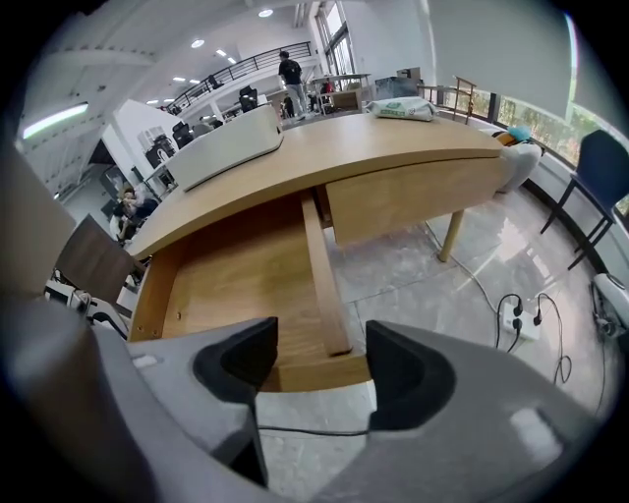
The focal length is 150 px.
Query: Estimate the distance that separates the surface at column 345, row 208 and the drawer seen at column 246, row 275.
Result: 18.0 cm
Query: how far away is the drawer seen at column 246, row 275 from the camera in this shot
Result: 22.1 cm
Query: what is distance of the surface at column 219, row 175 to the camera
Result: 25.6 cm
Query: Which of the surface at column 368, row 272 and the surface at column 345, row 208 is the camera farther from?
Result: The surface at column 368, row 272
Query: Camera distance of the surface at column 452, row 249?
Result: 50.3 cm
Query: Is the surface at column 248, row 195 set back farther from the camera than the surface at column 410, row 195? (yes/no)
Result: No
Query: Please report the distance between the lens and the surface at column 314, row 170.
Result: 14.5 cm
